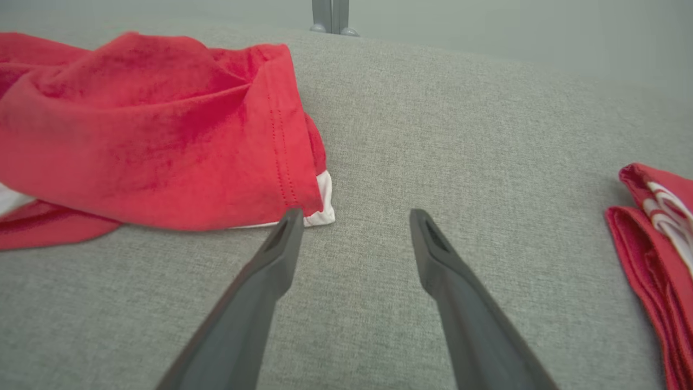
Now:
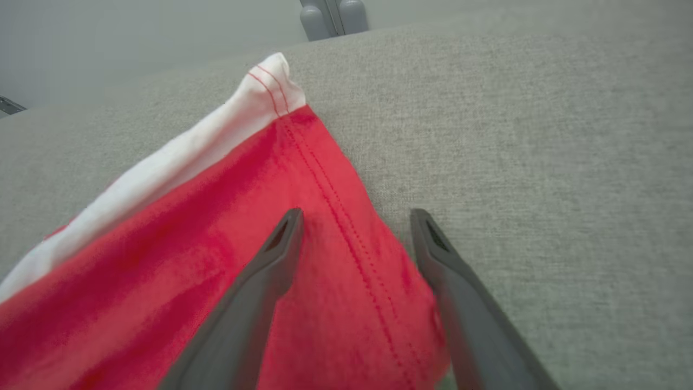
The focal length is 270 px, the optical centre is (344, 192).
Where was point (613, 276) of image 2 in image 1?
[465, 138]
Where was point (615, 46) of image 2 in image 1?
[492, 68]
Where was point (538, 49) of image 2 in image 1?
[456, 60]
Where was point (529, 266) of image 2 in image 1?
[429, 129]
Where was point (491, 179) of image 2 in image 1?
[419, 99]
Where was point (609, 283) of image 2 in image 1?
[463, 139]
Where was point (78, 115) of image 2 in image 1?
[139, 21]
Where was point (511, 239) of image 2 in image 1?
[424, 119]
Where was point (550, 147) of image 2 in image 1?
[449, 94]
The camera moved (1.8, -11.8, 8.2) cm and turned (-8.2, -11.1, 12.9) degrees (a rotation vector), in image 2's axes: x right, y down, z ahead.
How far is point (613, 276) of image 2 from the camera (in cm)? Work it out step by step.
Match in image 1: (465, 138)
Lens distortion: too large to triangulate
Depth by eye ≈ 8.8 cm
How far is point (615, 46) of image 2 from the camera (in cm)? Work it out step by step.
Match in image 1: (492, 68)
Lens distortion: too large to triangulate
Depth by eye ≈ 13.0 cm
